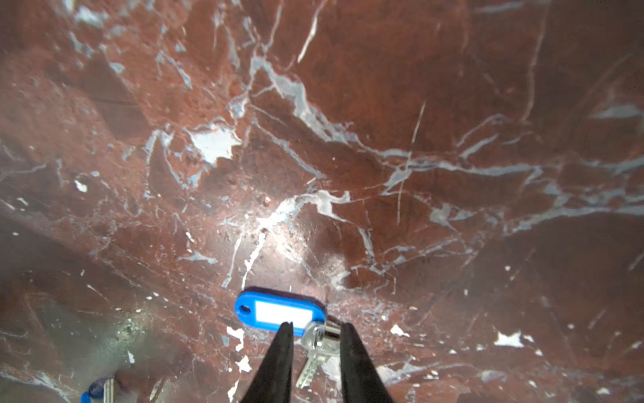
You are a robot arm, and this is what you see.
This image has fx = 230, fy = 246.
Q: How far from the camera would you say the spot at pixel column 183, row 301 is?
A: 0.129m
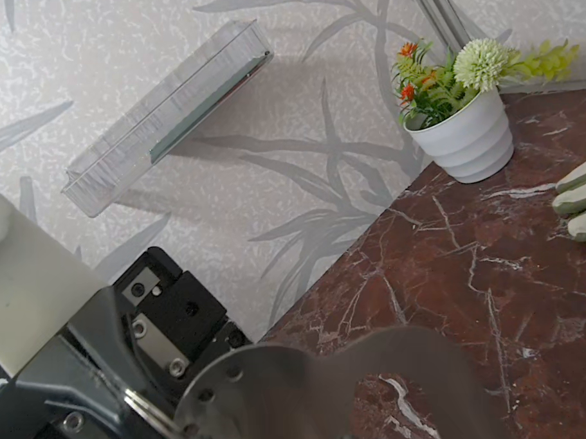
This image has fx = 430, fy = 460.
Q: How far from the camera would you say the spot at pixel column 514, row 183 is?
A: 0.600m
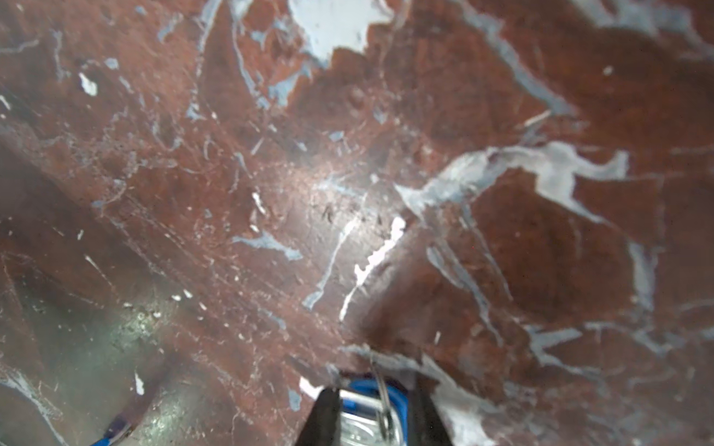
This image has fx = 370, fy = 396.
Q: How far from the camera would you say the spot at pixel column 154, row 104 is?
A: 0.098m
